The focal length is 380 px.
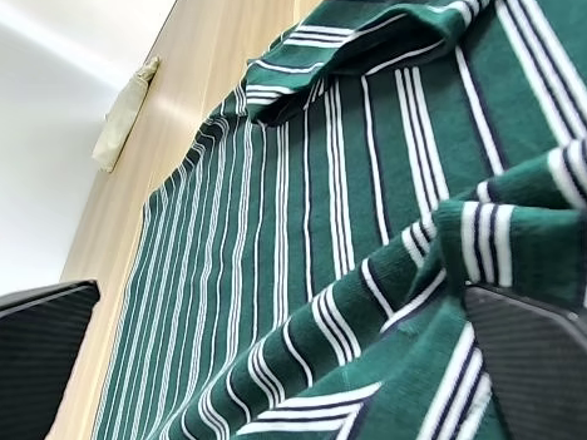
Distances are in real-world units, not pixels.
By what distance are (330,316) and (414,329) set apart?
40 mm

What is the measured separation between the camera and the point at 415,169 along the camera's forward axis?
138mm

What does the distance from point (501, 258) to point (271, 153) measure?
0.559ft

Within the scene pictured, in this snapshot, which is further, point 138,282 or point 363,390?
point 138,282

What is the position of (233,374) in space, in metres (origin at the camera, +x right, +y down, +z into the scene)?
(-0.025, 0.064, 0.153)

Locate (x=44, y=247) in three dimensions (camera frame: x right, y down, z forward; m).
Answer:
(-0.474, 0.053, 0.701)

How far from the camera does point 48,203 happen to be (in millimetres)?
731

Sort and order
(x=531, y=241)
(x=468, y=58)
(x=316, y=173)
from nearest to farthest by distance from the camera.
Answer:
(x=531, y=241) < (x=468, y=58) < (x=316, y=173)

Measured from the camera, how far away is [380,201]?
5.69 inches

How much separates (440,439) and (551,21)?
0.12 metres

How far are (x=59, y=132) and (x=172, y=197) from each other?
585 millimetres

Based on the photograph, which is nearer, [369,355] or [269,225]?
[369,355]

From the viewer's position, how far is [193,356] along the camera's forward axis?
221 millimetres

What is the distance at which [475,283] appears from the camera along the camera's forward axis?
80 mm

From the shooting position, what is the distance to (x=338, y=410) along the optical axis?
0.09m

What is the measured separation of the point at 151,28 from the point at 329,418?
0.92 metres

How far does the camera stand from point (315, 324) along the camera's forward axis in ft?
0.42

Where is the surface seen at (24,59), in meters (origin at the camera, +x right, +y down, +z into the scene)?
(-0.556, -0.331, 0.786)

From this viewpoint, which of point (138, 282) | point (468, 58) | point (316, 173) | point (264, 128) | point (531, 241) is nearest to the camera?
point (531, 241)

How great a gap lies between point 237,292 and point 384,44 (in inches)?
5.51

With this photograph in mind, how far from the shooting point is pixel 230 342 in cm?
19.4

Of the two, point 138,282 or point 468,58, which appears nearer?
point 468,58

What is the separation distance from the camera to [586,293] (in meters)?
0.07
